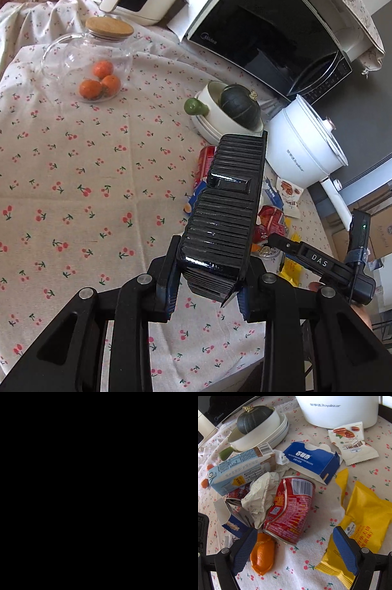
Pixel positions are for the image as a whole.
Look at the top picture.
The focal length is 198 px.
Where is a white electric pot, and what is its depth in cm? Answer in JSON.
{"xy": [307, 144], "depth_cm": 40.8}
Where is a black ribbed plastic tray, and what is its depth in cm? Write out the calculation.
Pixel: (226, 212)
Opposite edges: (193, 207), (255, 221)
Size in the image = √((255 - 193)² + (221 - 207)²) = 64 px
Actual size ≈ 3.0 cm
Distance from the camera = focal length × actual size / size in the image = 198 × 3.0 / 64 = 9.3 cm
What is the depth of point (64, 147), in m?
0.209
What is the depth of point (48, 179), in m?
0.179
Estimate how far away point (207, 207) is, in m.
0.096
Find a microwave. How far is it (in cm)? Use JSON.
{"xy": [265, 38], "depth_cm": 33.8}
